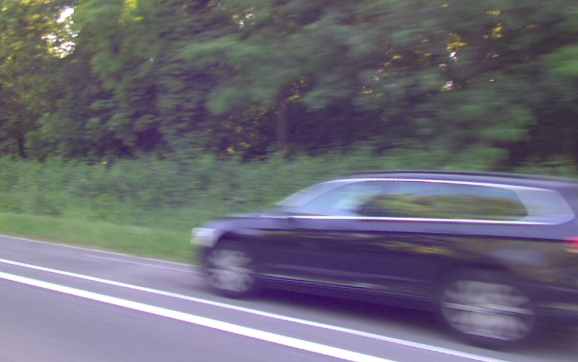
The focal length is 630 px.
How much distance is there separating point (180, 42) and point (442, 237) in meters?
14.4

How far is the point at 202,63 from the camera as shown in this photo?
17.9 metres

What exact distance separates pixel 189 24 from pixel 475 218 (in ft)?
46.7

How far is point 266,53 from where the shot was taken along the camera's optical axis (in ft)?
57.0

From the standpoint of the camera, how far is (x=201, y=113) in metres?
18.9

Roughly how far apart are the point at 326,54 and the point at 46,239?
8661 mm

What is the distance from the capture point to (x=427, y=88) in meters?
16.0

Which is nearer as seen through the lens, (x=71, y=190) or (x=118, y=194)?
(x=118, y=194)

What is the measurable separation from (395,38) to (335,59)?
220 centimetres

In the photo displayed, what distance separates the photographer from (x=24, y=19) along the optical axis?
23.5 meters

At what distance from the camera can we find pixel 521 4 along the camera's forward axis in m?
14.9

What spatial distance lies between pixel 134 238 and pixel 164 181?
19.9 ft

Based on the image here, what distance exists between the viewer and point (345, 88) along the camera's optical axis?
51.6ft

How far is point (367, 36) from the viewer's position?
14767 millimetres

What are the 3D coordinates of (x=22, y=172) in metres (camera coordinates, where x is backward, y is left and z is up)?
(-21.96, 9.69, 0.27)

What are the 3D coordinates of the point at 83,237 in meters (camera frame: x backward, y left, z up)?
(-11.88, 3.98, -1.08)

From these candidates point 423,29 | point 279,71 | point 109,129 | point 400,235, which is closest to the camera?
point 400,235

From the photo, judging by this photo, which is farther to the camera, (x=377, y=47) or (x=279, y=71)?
(x=279, y=71)

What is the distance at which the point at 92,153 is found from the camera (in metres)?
23.8

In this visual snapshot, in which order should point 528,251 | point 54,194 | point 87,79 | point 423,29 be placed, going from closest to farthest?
point 528,251 → point 423,29 → point 54,194 → point 87,79

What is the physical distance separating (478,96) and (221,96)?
6642 mm

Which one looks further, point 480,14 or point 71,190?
point 71,190

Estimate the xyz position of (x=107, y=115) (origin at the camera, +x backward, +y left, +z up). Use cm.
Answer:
(-2189, 649, 228)
